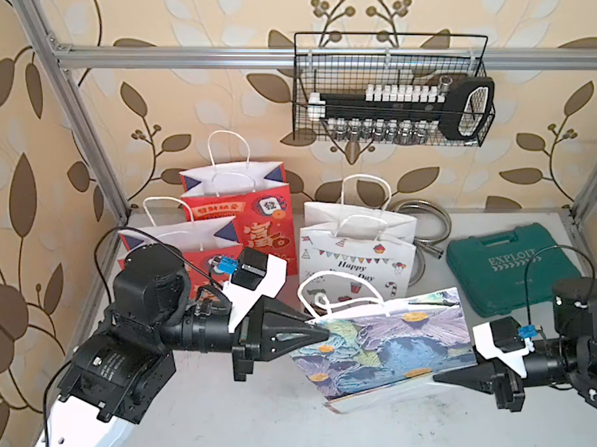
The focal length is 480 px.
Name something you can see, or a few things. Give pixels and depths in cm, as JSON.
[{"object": "black socket set holder", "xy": [397, 113], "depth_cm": 86.3}]
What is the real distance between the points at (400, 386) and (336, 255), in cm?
31.3
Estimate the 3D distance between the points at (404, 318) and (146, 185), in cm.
92.2
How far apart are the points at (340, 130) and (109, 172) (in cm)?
61.2
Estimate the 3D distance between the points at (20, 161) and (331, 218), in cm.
57.1
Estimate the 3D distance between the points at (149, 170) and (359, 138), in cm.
56.1
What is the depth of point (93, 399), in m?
0.439
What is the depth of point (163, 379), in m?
0.482
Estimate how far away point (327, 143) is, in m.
1.120
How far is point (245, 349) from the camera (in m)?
0.480
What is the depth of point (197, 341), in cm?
50.7
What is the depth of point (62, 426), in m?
0.431
